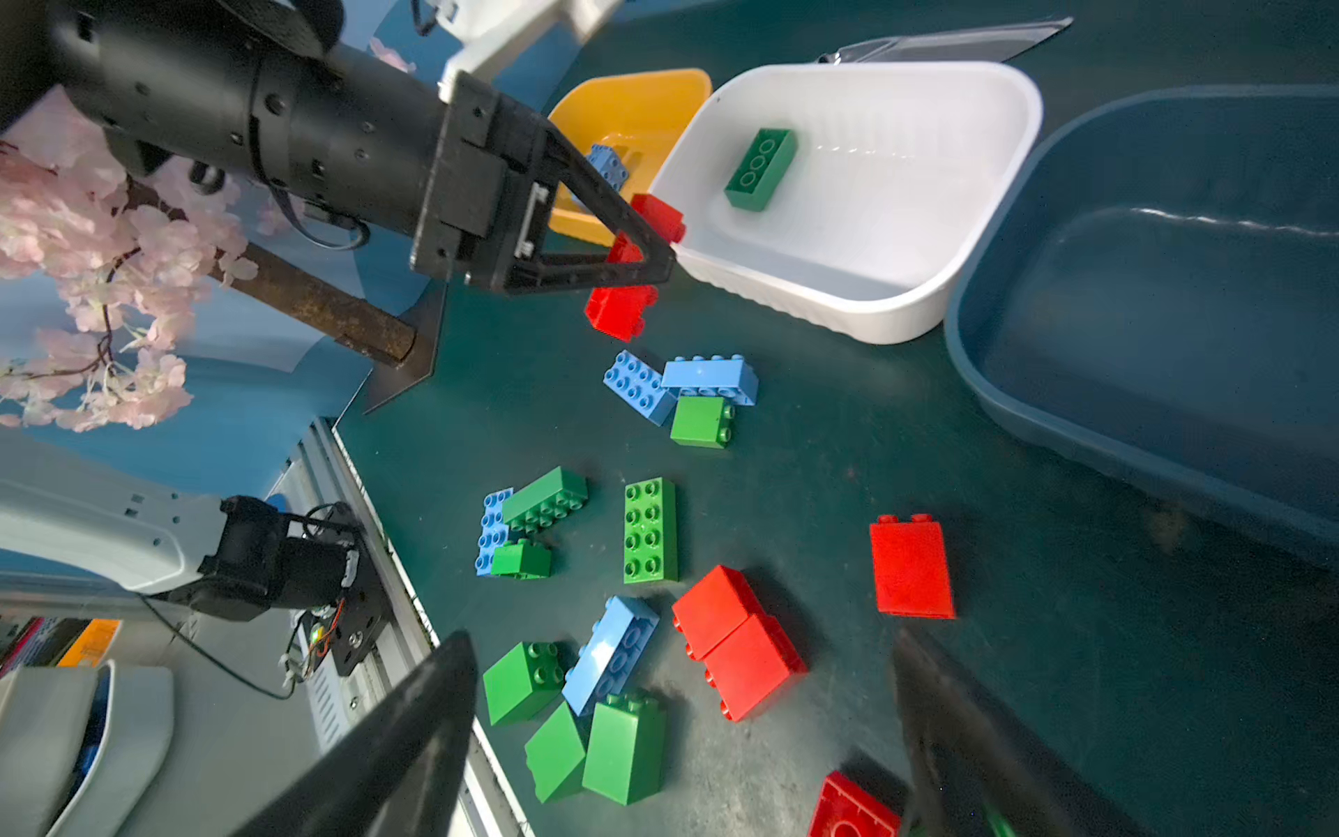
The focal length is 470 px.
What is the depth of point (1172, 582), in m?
0.199
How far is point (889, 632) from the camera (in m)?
0.243
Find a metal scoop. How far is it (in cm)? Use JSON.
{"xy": [942, 40], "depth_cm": 37.4}
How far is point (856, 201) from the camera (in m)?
0.358
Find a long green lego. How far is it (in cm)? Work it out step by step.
Pixel: (761, 169)
Opposite edges: (740, 207), (785, 129)
Apparent size = √((785 - 740)² + (207 - 129)²) = 90 px
Actual size ≈ 7.5 cm
Distance = focal length · actual size / apparent size = 470 · 7.5 / 90 = 39.2 cm
